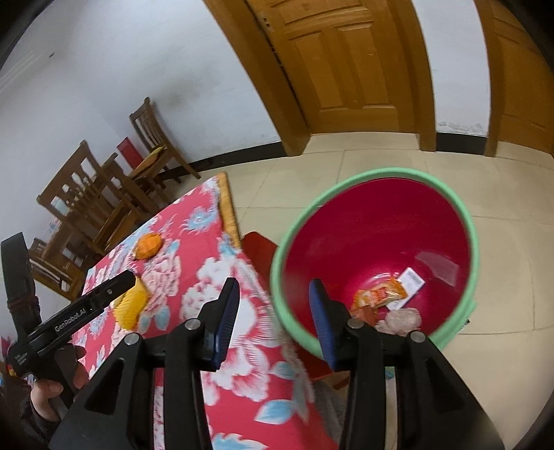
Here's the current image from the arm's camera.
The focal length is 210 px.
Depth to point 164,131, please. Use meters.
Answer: 1.646 m, roughly.
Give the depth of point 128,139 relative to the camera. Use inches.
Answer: I'd say 68.3 in.
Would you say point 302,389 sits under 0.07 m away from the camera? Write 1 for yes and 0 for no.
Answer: 0
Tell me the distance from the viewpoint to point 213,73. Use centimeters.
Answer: Its depth is about 106.2 cm.
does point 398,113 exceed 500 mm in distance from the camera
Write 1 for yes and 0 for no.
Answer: 1
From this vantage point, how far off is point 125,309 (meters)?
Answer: 0.260 m or so.
